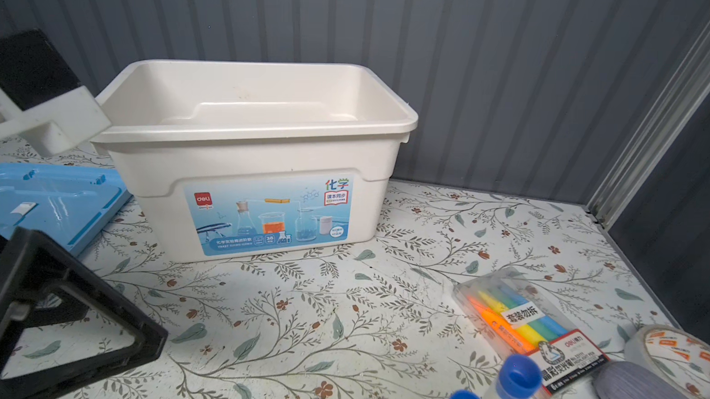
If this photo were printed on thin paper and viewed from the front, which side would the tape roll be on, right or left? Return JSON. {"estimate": "right"}
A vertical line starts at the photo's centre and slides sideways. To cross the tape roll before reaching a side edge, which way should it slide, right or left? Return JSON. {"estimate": "right"}
